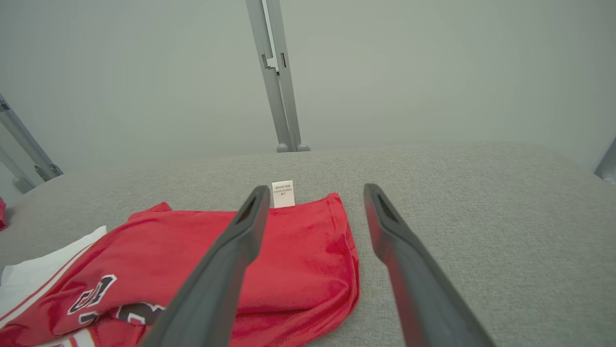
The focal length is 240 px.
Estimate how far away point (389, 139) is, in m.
0.709
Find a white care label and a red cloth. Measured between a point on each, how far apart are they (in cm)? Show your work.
White care label: pixel (283, 194), depth ≈ 29.8 cm
Red cloth: pixel (133, 268), depth ≈ 20.7 cm
Gap across the image ≈ 13.7 cm
Depth gap = 29.8 - 20.7 = 9.1 cm
Straight-line distance = √(gap across the image² + depth gap²) = √(13.7² + 9.1²) = 16.4 cm
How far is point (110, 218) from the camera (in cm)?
33.7
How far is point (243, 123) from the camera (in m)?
0.748
